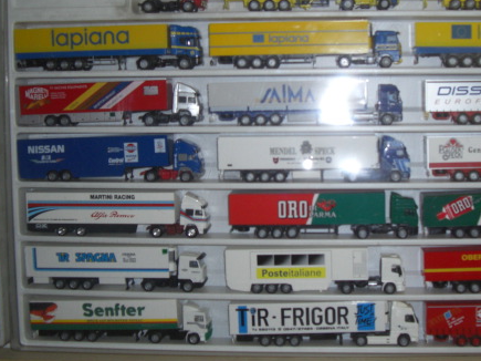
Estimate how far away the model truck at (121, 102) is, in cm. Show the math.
Edge pixels: (18, 103), (202, 102)
True size ~ 18.8 cm
Apparent size = sqrt((202 - 18)**2 + (103 - 102)**2) = 184 px
Focal length ~ 760 px
Depth = focal length * true size / apparent size = 760 * 18.8 / 184 = 77.7 cm
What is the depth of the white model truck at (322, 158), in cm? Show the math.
Edge pixels: (216, 158), (410, 158)
True size ~ 19.7 cm
Apparent size = 410 - 216 = 194 px
Depth = focal length * true size / apparent size = 760 * 19.7 / 194 = 77.2 cm
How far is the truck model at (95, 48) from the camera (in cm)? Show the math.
Edge pixels: (14, 48), (202, 45)
True size ~ 19.1 cm
Apparent size = sqrt((202 - 14)**2 + (48 - 45)**2) = 188 px
Depth = focal length * true size / apparent size = 760 * 19.1 / 188 = 77.2 cm
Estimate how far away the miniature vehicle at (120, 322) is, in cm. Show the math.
Edge pixels: (29, 317), (212, 322)
True size ~ 18.9 cm
Apparent size = sqrt((212 - 29)**2 + (322 - 317)**2) = 183 px
Depth = focal length * true size / apparent size = 760 * 18.9 / 183 = 78.5 cm
